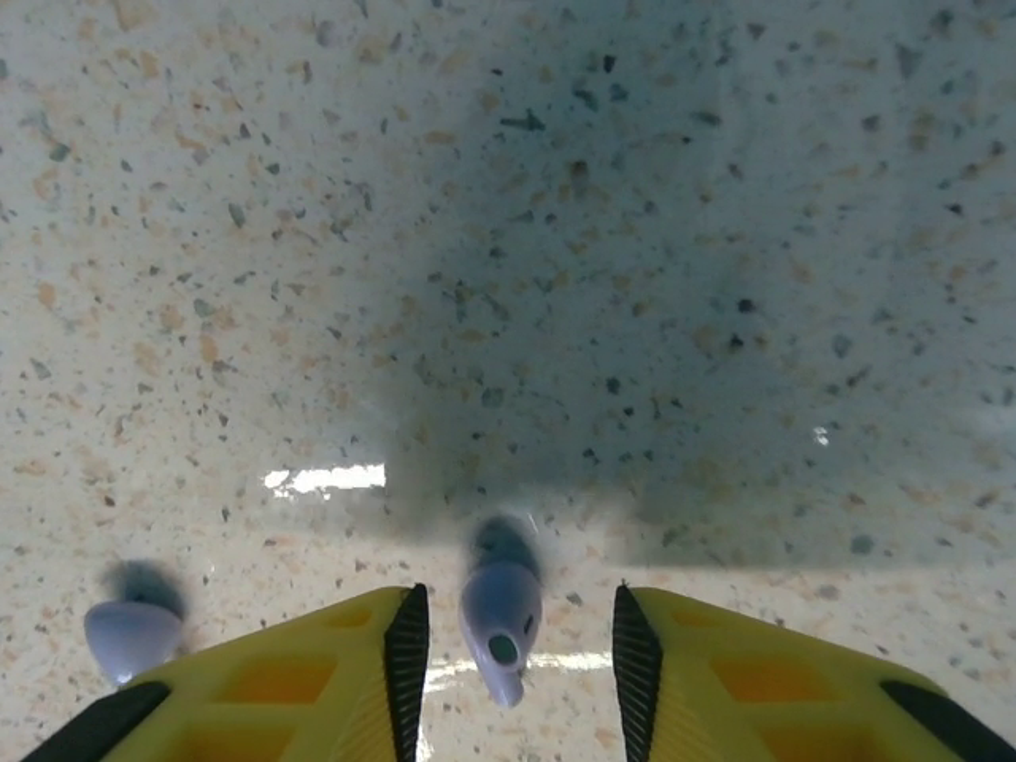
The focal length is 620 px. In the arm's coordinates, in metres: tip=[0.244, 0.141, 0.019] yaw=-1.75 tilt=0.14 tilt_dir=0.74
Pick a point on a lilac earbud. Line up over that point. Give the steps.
Lilac earbud: pixel (504, 610)
Going straight down, the gripper lands at: (522, 594)
Offset right in the picture ≈ -0.003 m
Offset up in the picture ≈ -0.002 m
Picture right, in the arm's axes = (cos(yaw), sin(yaw)) = (cos(-1.75), sin(-1.75)) = (-0.178, -0.984)
Picture up, in the arm's axes = (-sin(yaw), cos(yaw)) = (0.984, -0.178)
Move = offset right × picture right + offset up × picture up = -0.003 × (-0.178, -0.984) + (-0.002) × (0.984, -0.178) = (-0.001, 0.003) m
New position = tip + move = (0.244, 0.141) + (-0.001, 0.003) = (0.243, 0.144) m
Length of the move = √((-0.001)² + 0.003²) = 0.003 m
Lined up already (within 0.02 m)? 0.003 < 0.02, so yes
